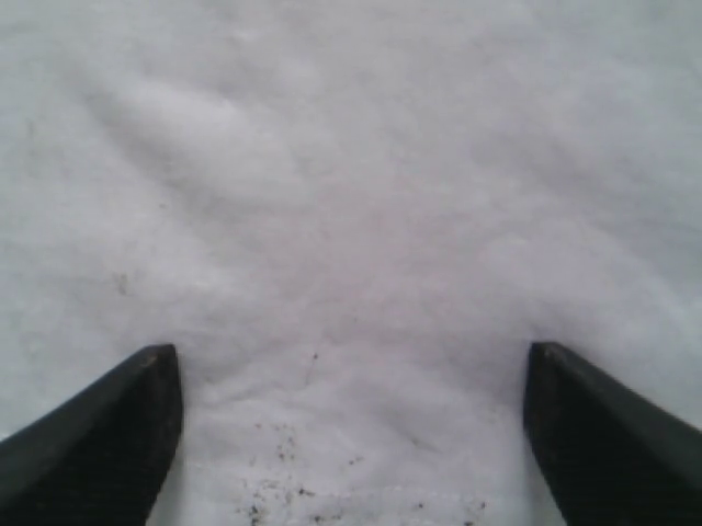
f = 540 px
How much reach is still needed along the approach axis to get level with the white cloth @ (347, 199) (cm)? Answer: approx. 0.9 centimeters
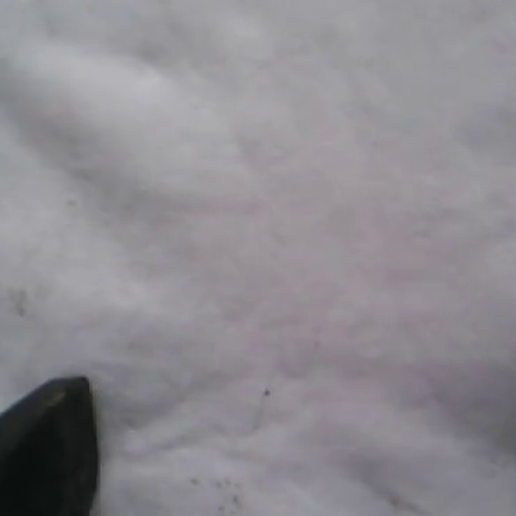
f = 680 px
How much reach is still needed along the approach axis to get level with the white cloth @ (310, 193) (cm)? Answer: approx. 0.9 centimeters
